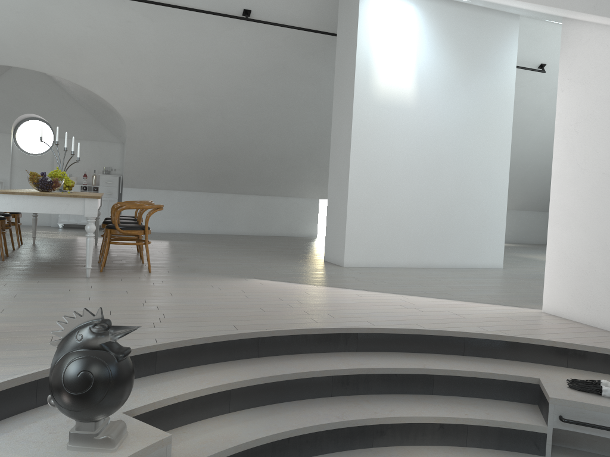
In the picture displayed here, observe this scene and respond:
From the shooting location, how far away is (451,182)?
765 centimetres

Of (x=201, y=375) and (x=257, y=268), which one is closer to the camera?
(x=201, y=375)

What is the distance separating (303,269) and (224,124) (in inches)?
167

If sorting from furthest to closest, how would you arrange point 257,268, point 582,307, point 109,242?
point 257,268 > point 109,242 > point 582,307

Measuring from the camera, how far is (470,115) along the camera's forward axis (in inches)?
304

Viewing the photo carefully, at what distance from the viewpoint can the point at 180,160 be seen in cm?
1050

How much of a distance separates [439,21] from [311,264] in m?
3.88

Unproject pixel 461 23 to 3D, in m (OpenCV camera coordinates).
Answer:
(2.25, -2.72, 7.59)

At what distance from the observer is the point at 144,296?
437 centimetres

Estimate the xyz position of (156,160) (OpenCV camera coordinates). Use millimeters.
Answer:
(-2907, -1029, 10371)

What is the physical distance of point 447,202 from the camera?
25.0 feet

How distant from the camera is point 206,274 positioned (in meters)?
5.80

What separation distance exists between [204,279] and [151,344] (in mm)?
2376

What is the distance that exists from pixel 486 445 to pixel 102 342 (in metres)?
2.28

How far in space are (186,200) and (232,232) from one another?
1220mm

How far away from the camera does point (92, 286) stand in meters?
4.69

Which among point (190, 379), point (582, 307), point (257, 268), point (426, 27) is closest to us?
point (190, 379)

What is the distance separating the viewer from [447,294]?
536 cm

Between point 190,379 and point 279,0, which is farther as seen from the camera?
point 279,0

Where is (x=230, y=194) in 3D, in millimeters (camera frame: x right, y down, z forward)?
(-1643, -408, 11698)

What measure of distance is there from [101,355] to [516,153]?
11.7 metres

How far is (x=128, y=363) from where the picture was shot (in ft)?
7.16

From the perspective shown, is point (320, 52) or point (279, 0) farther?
point (320, 52)
